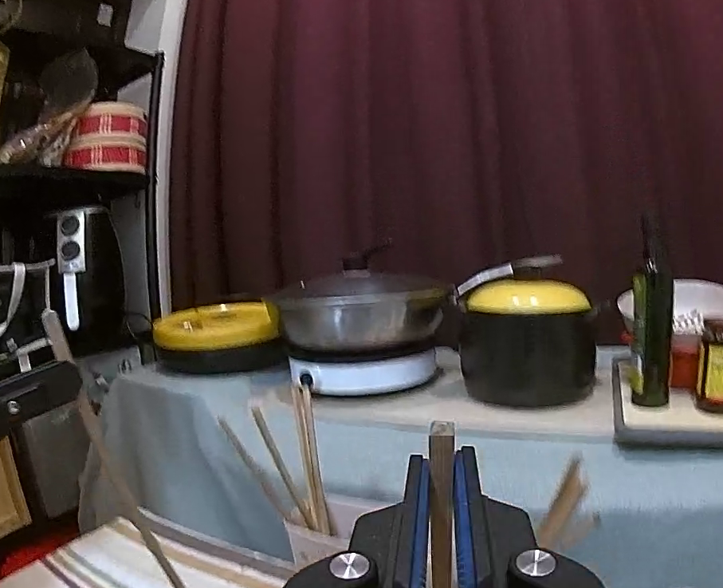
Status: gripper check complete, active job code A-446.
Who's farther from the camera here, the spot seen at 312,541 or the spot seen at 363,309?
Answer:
the spot seen at 363,309
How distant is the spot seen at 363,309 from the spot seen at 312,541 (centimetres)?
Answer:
about 40.9 cm
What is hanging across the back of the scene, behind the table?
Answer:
It is a dark red curtain.
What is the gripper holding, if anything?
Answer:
The gripper is holding a wooden stick upright between its jaws.
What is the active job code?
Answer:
The active job code is A-446.
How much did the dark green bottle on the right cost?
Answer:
I can't tell what the bottle cost from the photo.
